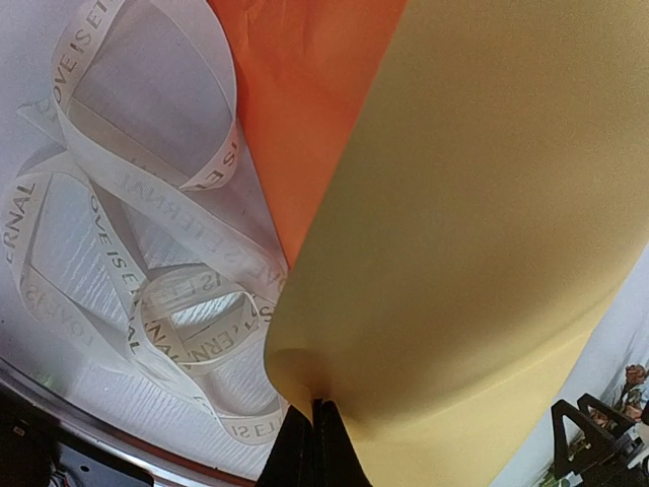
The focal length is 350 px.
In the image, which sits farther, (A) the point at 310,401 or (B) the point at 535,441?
(B) the point at 535,441

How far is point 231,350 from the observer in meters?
0.192

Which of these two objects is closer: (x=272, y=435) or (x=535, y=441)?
(x=272, y=435)

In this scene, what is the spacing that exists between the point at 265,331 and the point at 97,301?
0.099 meters

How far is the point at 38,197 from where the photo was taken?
14.3cm

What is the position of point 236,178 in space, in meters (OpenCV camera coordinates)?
(-0.040, -0.030, 0.171)

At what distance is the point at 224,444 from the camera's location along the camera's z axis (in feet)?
0.687

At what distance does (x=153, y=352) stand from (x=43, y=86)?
0.161 meters

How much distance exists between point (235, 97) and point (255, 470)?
0.847 ft

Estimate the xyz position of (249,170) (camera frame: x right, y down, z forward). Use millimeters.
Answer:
(-35, -35, 177)

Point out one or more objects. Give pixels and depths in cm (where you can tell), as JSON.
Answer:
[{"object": "white lettered ribbon", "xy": [132, 204], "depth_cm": 16.0}, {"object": "yellow sheet", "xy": [487, 204]}]

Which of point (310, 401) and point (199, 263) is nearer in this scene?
point (310, 401)

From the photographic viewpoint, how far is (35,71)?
129 mm

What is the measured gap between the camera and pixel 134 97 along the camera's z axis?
15.0cm

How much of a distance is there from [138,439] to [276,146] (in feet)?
0.702

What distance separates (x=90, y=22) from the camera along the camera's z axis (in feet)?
0.437

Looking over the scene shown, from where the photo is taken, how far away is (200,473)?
0.673ft

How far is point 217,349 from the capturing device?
189mm
